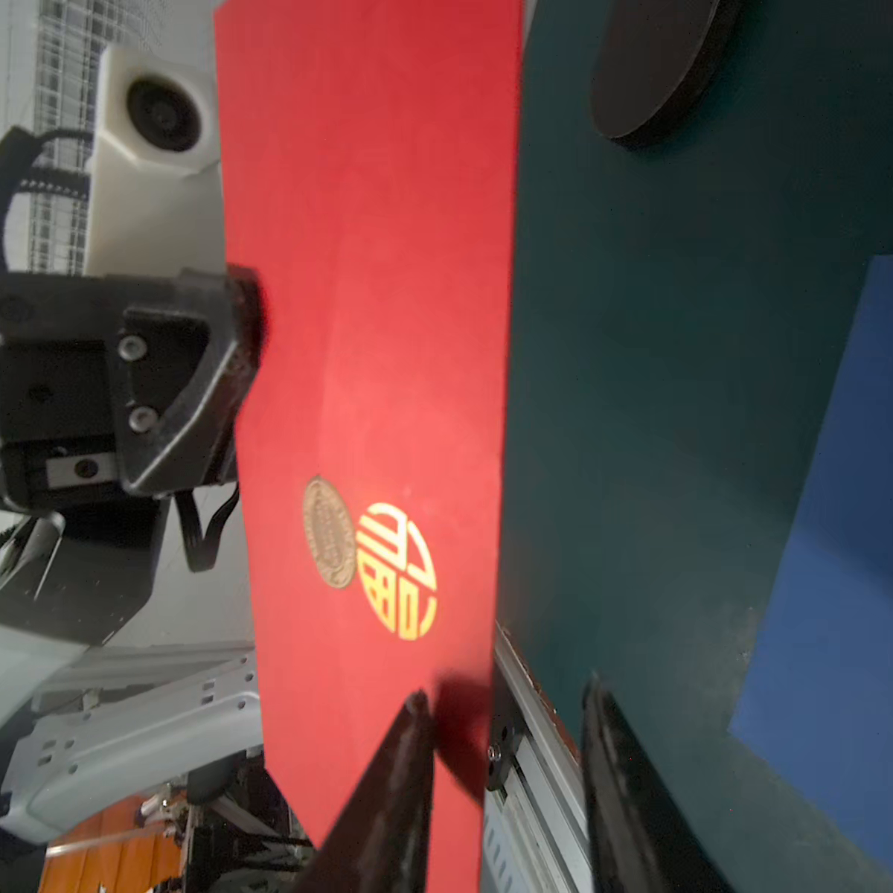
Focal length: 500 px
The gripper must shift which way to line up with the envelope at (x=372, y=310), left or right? Left.
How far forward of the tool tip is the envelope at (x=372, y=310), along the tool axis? 0.038m.
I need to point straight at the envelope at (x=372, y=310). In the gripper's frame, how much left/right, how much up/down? Left by 0.025m, up by 0.064m.
